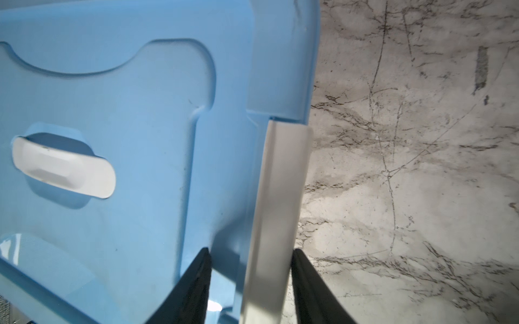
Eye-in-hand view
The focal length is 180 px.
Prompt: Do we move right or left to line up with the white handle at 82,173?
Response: Should be left.

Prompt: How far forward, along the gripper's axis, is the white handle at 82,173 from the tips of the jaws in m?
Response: Approx. 0.04 m.

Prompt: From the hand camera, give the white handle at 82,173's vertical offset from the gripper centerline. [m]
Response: It's 0.02 m up.

